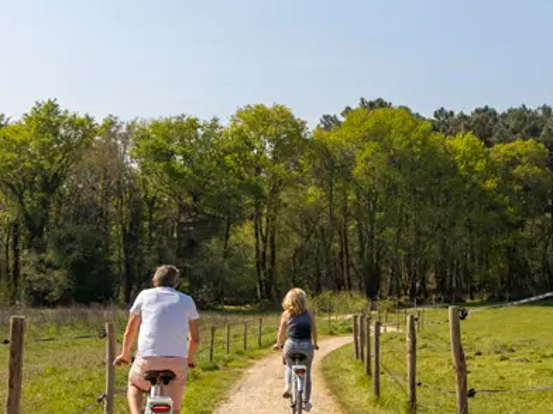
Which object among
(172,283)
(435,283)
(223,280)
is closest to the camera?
(172,283)

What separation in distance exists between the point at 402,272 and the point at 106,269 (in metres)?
22.9

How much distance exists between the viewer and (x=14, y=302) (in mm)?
62938

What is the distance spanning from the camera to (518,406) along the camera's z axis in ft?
57.0

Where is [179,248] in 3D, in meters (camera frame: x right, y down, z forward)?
(-6.53, 2.93, 70.77)

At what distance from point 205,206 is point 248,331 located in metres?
29.1

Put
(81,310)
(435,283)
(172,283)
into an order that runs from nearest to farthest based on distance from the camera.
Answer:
1. (172,283)
2. (81,310)
3. (435,283)

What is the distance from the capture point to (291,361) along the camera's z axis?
13939mm

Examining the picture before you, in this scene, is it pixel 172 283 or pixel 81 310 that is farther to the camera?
pixel 81 310

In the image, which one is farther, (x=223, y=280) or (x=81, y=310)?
(x=223, y=280)

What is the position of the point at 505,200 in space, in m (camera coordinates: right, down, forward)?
(17.44, -0.50, 72.82)

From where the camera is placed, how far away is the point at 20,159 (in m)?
64.5

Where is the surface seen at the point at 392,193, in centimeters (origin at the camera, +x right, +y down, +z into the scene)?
(858, -99, 7165)

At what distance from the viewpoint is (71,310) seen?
4851 cm

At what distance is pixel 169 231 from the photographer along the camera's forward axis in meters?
72.8

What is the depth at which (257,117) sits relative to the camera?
72315 millimetres

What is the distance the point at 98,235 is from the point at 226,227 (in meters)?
9.96

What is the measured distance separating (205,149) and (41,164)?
10815 millimetres

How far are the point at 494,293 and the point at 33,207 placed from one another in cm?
3499

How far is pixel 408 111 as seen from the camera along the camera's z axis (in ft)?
239

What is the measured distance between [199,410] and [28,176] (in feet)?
171

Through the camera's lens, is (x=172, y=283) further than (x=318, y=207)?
No

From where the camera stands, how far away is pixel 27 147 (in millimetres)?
64702
